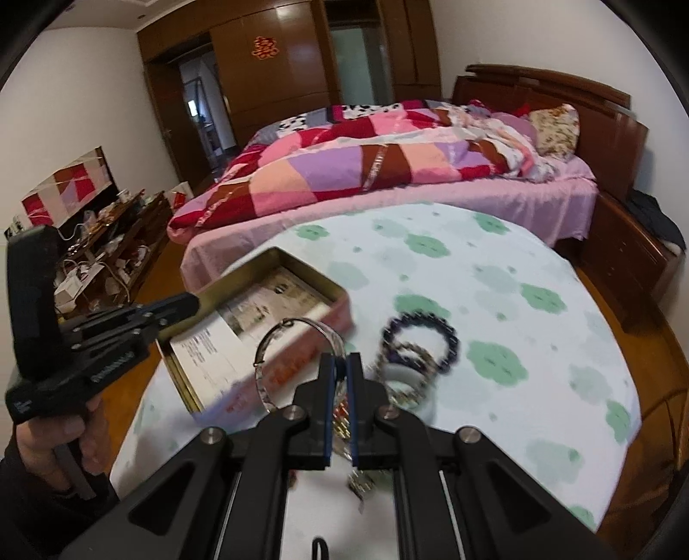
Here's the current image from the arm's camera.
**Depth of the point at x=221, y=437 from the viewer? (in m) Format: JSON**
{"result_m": 0.063}

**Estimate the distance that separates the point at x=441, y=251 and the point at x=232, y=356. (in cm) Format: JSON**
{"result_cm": 30.5}

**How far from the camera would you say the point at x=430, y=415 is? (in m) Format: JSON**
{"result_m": 0.206}

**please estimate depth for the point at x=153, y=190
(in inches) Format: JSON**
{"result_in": 87.6}

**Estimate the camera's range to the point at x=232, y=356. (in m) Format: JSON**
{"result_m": 0.279}

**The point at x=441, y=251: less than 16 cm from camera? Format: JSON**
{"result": false}

